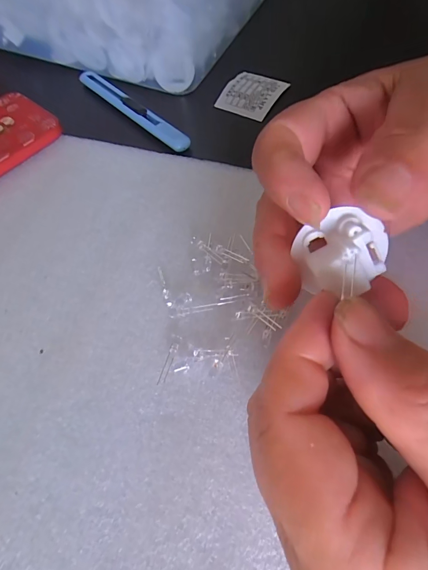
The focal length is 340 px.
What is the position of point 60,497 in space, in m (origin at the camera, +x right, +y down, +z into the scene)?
(-0.064, 0.089, 0.143)

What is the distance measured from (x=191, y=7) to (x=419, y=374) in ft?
0.883

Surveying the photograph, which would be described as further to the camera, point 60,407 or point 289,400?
point 60,407

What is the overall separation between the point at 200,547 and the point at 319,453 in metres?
0.088

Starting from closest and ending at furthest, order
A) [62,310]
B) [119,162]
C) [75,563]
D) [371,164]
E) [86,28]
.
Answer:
1. [371,164]
2. [75,563]
3. [62,310]
4. [119,162]
5. [86,28]

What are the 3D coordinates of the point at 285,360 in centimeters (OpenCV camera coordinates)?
(1.9, 2.0, 9.2)

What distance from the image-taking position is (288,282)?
0.115 metres

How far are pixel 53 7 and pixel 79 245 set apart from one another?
0.204 metres

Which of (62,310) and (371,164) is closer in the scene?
(371,164)

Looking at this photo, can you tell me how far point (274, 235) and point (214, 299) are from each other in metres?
0.063

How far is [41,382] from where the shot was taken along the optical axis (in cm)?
16.7

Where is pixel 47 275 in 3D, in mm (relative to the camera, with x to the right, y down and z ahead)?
(-95, -6, 196)

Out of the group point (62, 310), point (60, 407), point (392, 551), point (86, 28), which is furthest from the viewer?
point (86, 28)

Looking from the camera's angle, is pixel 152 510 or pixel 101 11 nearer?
pixel 152 510

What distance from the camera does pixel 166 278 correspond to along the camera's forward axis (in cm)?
18.9

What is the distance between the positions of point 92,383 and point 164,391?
3.5cm

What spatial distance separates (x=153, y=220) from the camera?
21.2cm

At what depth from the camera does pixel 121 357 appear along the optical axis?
170mm

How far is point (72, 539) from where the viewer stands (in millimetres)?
136

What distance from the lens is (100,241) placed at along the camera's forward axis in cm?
20.6

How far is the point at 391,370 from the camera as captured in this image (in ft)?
0.272

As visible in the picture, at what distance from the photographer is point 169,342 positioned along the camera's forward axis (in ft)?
0.565

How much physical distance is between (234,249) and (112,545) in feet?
0.476
